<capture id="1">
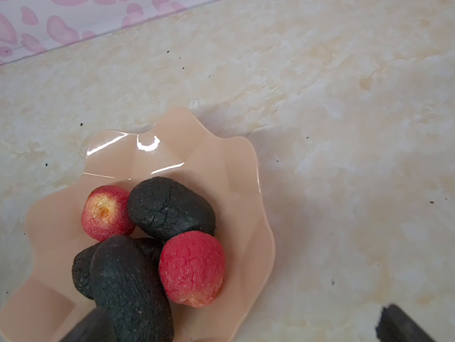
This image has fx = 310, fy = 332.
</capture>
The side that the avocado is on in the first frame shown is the left.
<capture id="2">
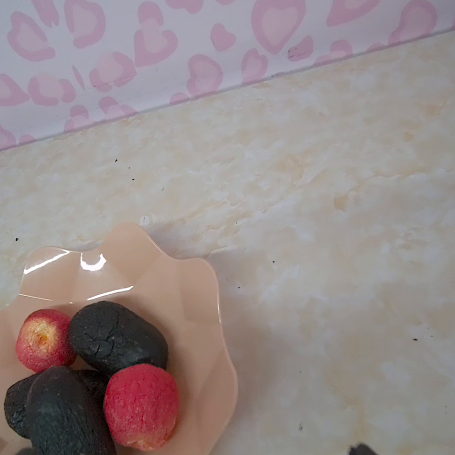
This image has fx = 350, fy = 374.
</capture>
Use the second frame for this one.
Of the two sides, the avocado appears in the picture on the left.
